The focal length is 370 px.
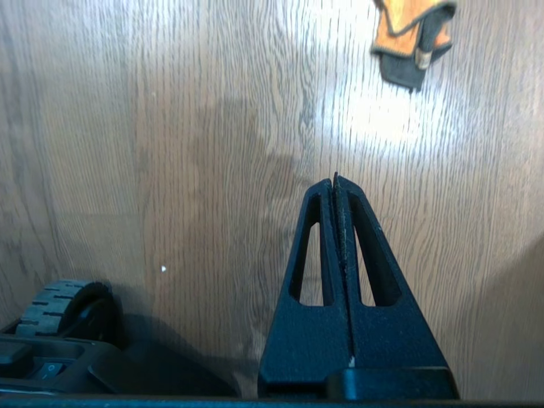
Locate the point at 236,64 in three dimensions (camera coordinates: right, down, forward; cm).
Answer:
(-4.6, -18.6, 48.8)

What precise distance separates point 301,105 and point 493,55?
25.8cm

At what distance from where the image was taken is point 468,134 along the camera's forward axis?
47.1 centimetres

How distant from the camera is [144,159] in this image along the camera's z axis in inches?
20.94

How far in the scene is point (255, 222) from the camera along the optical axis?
20.90 inches

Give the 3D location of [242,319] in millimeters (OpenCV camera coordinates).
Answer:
(-44, 175, 565)

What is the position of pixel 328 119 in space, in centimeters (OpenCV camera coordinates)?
(7.6, -11.5, 48.9)

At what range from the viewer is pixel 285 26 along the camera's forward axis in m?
0.470

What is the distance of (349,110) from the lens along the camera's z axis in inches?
19.00

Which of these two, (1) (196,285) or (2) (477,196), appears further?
(1) (196,285)

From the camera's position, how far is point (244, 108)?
0.499 meters

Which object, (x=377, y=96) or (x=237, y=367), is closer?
(x=377, y=96)

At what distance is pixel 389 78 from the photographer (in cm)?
45.7

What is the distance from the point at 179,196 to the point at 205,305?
171 millimetres

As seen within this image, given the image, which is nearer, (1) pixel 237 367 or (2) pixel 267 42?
(2) pixel 267 42

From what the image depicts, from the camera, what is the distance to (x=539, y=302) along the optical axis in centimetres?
50.9

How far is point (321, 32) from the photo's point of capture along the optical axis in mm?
466

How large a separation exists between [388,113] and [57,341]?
0.473 meters

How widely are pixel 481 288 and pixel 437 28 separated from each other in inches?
14.43

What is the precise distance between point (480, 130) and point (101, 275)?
23.17 inches

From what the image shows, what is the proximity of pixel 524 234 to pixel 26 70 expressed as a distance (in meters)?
0.731
